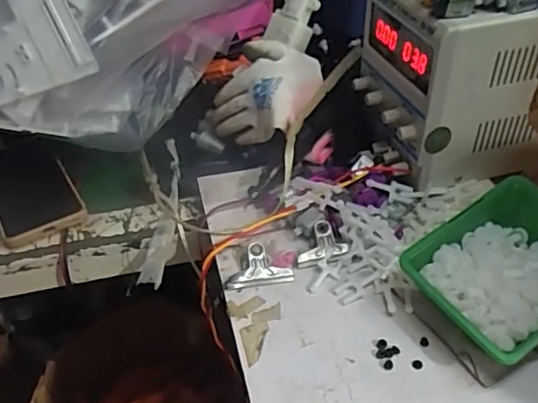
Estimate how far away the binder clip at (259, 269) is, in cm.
47.0
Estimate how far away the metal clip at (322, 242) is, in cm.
48.2
